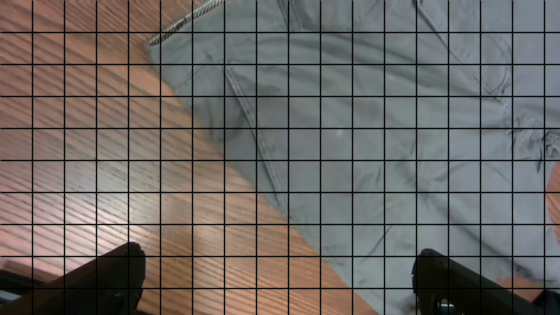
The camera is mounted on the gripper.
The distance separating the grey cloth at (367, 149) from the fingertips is 0.219 m.
